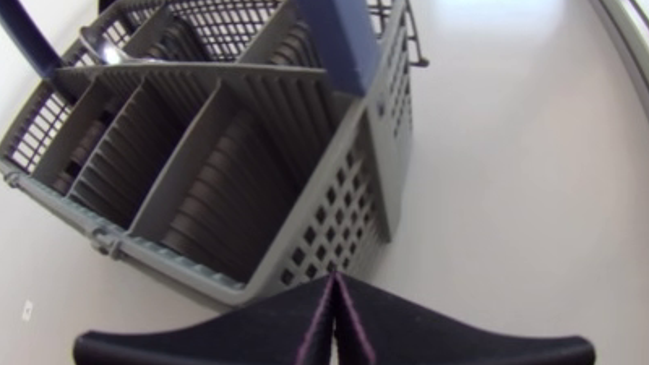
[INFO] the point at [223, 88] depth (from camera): 5.9 inches
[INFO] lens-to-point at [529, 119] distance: 8.8 inches
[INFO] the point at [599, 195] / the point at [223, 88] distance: 8.7 inches
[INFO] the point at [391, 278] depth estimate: 7.6 inches
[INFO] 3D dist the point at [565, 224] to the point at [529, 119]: 3.2 inches
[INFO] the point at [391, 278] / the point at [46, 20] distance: 31.8 inches
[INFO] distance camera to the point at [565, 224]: 7.1 inches
